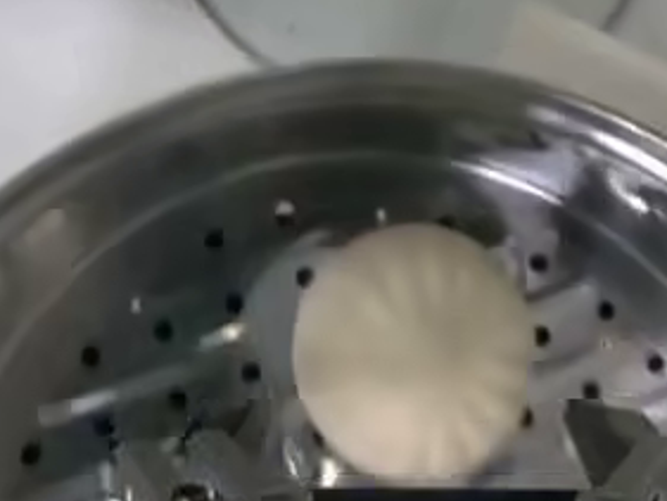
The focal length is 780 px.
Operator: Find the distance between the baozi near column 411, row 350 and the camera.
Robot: The depth is 21.6 cm.
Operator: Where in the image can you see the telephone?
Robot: I'd need a view that shows the telephone, and this one doesn't.
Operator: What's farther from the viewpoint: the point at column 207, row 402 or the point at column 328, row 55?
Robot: The point at column 328, row 55 is farther.
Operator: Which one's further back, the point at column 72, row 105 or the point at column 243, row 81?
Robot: the point at column 72, row 105
